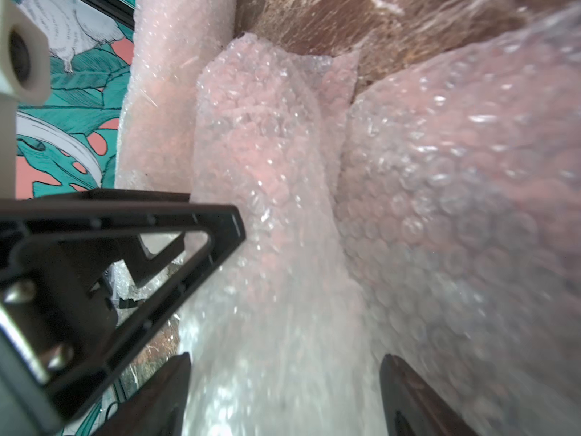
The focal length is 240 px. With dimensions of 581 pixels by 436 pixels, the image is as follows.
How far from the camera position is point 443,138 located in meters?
0.111

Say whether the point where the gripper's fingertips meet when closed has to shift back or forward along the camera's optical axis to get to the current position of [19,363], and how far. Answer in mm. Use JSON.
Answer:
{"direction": "back", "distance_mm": 35}

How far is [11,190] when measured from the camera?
0.102 m

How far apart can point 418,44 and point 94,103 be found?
680 mm

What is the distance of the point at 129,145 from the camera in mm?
201

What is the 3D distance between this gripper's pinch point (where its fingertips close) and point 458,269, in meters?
0.078

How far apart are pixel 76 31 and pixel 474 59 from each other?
0.751 metres

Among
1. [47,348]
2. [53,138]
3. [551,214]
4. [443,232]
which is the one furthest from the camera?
[53,138]

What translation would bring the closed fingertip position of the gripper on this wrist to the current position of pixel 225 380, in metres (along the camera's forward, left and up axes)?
(0.006, 0.026, -0.011)

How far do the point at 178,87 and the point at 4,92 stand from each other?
0.124 metres

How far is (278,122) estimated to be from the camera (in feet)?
0.400

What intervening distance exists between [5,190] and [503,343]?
205mm

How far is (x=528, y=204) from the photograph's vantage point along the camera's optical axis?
3.52 inches

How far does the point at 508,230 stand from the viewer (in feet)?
0.303

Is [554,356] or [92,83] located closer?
[554,356]

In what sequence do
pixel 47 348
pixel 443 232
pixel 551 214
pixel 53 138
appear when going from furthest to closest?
pixel 53 138 > pixel 443 232 > pixel 551 214 > pixel 47 348

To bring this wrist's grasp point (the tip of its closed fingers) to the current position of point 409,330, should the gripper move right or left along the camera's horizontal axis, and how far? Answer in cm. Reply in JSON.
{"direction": "right", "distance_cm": 5.6}

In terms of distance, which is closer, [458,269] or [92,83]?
[458,269]

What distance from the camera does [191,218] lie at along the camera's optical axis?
0.100 meters

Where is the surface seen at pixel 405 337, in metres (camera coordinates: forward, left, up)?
(0.114, -0.053, -0.052)

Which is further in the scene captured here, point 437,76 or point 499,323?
point 437,76

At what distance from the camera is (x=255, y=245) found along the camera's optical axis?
0.111 m

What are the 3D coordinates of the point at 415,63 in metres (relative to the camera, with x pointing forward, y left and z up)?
(0.124, -0.061, 0.071)

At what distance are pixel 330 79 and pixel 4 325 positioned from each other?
179 millimetres

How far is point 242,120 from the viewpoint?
0.389ft

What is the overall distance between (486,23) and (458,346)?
124mm

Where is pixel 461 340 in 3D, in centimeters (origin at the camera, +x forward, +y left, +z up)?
(9.9, -6.9, -4.6)
